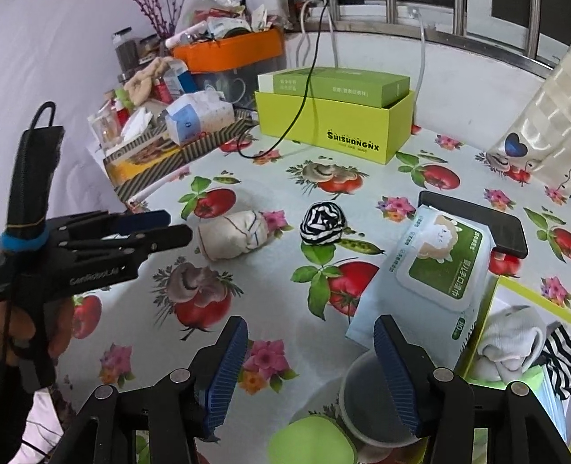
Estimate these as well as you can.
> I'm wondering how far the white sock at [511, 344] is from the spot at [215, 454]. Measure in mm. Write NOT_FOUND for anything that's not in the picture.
Just about 258 mm.
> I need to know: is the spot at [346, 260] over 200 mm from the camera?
yep
